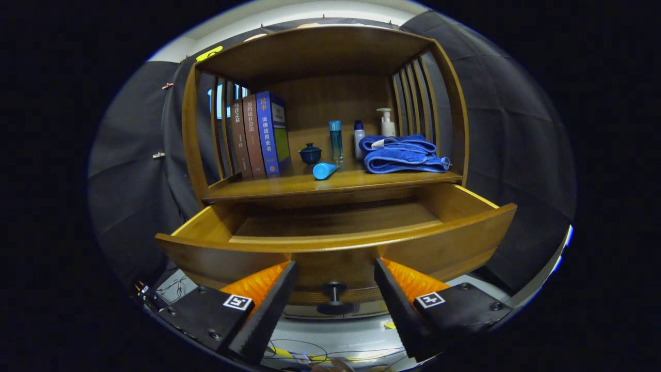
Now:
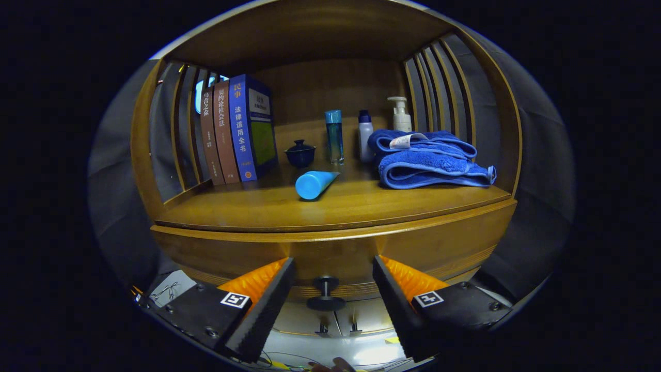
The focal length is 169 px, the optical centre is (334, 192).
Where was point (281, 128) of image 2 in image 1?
[294, 133]
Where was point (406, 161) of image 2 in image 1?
[380, 156]
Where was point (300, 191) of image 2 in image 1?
[316, 174]
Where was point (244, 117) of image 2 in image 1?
[270, 125]
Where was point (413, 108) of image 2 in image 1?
[398, 116]
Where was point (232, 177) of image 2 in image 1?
[259, 170]
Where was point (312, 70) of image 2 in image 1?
[317, 85]
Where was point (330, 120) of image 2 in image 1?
[333, 128]
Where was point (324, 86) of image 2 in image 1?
[327, 99]
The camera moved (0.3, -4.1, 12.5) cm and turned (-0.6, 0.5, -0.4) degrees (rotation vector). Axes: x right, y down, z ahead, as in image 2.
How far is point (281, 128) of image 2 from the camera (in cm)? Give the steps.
In image 1: (294, 133)
Lens distortion: too large to triangulate
Depth: about 42.7 cm
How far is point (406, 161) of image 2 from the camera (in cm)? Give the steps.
In image 1: (380, 156)
Lens distortion: too large to triangulate
Depth: about 18.4 cm
